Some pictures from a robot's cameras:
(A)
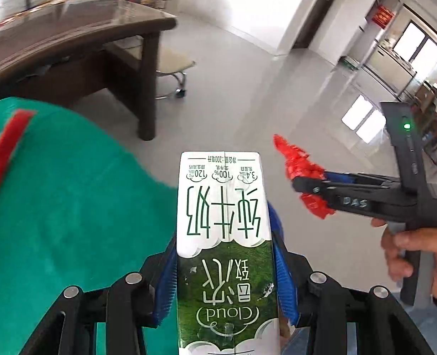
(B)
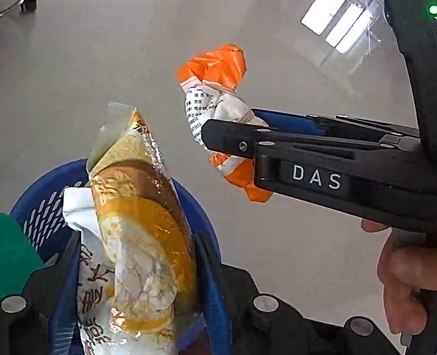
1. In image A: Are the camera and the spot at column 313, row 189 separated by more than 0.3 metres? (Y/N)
N.
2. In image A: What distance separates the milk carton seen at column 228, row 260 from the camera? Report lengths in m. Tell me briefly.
Around 0.099 metres.
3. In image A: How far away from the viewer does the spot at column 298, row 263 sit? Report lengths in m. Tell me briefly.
It's about 0.086 metres away.
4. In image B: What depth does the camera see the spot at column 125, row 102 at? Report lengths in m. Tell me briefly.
Approximately 0.750 metres.
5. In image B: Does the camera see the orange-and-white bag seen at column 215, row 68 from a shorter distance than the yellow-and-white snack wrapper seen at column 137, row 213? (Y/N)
N.
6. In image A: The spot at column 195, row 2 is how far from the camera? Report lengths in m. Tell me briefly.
It's about 1.996 metres away.
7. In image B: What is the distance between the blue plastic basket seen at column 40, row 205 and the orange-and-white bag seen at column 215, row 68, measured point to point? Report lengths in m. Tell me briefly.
Straight line: 0.259 metres.
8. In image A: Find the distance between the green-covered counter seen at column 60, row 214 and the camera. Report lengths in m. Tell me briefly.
Approximately 0.167 metres.
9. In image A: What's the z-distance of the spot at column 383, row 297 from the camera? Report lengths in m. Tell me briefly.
I'd say 0.053 metres.
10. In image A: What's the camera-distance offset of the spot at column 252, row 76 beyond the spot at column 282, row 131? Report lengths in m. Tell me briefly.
Something like 0.304 metres.
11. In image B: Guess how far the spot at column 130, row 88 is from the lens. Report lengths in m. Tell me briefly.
0.777 metres.
